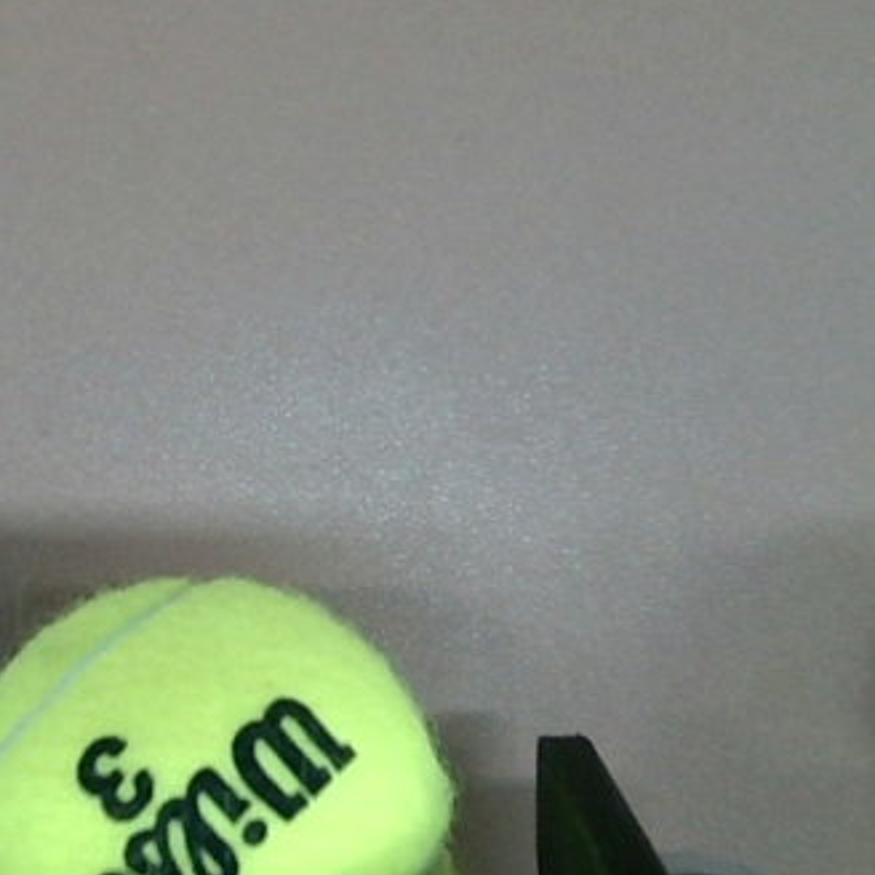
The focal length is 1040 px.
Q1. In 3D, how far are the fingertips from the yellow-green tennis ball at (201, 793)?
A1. 3.7 cm

